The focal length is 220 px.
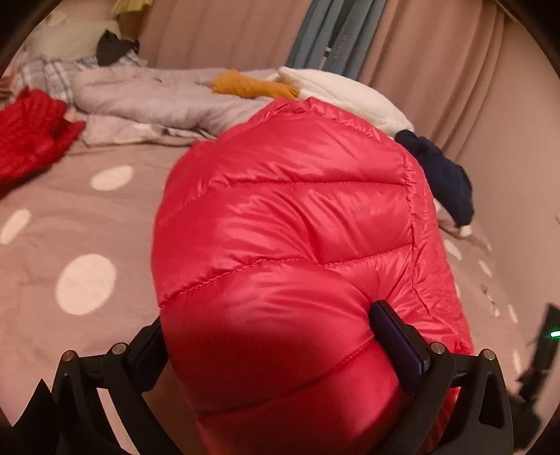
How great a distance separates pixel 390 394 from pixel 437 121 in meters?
1.489

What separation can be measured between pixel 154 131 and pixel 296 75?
40.8 centimetres

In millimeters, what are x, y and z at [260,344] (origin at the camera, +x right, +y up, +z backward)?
(-7, -37, -69)

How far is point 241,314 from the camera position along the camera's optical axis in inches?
2.80

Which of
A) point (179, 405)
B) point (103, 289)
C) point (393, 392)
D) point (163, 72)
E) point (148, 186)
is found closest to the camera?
point (393, 392)

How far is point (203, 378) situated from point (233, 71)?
31.40 inches

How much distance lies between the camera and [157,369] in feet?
0.234

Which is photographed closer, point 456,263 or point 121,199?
point 121,199

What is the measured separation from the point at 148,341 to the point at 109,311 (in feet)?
0.370

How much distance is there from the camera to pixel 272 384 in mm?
67

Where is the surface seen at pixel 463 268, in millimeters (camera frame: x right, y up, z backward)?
(479, -77, -403)

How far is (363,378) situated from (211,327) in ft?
0.203

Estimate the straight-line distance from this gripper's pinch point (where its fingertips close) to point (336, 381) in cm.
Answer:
7.0

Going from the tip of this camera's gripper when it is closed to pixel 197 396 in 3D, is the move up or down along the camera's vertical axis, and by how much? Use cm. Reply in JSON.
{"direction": "down", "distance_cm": 3.2}

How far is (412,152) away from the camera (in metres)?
0.436

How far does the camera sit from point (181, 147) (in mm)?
359

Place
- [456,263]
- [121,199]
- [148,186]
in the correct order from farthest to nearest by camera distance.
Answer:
[456,263] > [148,186] > [121,199]

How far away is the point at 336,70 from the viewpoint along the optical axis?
2.803ft

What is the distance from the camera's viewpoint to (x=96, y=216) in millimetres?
193

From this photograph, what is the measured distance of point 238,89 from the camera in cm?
51.2

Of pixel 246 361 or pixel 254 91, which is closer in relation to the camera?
pixel 246 361

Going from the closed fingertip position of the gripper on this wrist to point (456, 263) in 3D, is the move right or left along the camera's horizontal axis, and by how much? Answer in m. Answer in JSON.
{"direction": "right", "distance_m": 0.445}

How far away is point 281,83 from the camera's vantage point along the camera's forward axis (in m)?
0.494

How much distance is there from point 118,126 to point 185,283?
1.747 ft

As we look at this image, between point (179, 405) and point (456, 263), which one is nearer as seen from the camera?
point (179, 405)

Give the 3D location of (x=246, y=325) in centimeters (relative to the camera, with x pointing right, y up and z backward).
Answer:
(-1.1, -3.0, -7.0)

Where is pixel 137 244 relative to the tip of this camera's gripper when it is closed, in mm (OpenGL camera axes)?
(-150, 29, -63)
